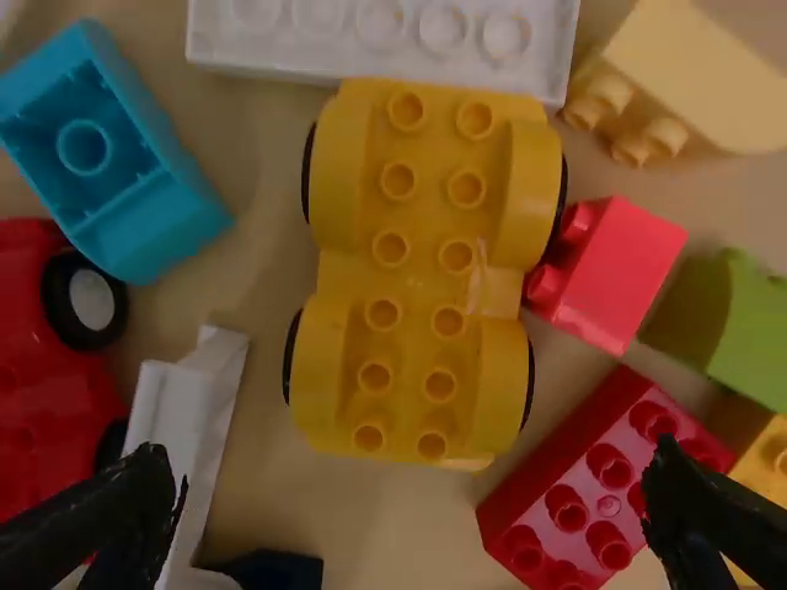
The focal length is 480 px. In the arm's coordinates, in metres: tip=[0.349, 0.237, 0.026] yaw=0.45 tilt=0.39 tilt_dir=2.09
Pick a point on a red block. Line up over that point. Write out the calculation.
Red block: pixel (594, 285)
Where the gripper would land: (409, 423)
Gap right in the picture ≈ 0.044 m
Gap up in the picture ≈ 0.036 m
Picture right, in the arm's axes = (cos(yaw), sin(yaw)) = (cos(0.45), sin(0.45)) = (0.900, 0.435)
Picture up, in the arm's axes = (-sin(yaw), cos(yaw)) = (-0.435, 0.900)
Move = gap right × picture right + gap up × picture up = 0.044 × (0.900, 0.435) + 0.036 × (-0.435, 0.900) = (0.024, 0.052) m
Goal = tip + move = (0.349, 0.237) + (0.024, 0.052) = (0.373, 0.289) m
Length of the move = √(0.024² + 0.052²) = 0.057 m
Lined up already (within 0.02 m)? 0.057 ≥ 0.02, so no
